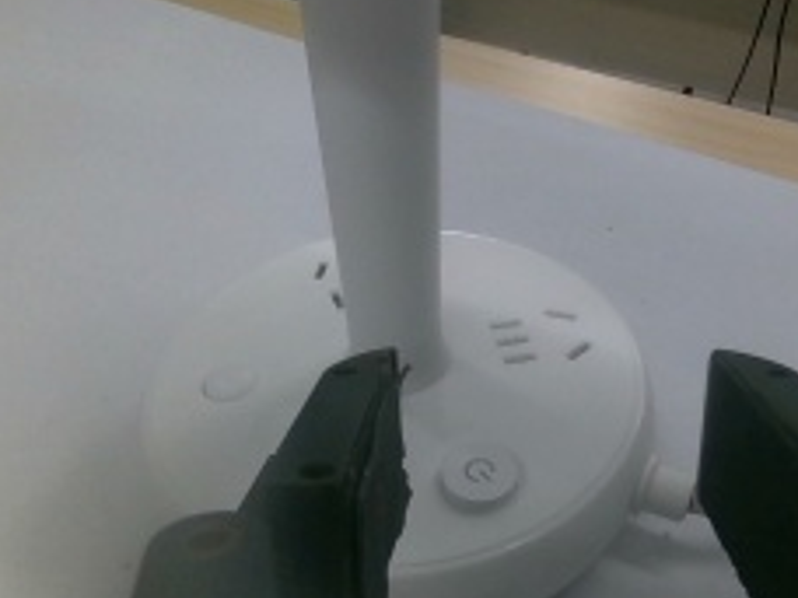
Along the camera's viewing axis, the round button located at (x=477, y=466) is 0.15 meters out.
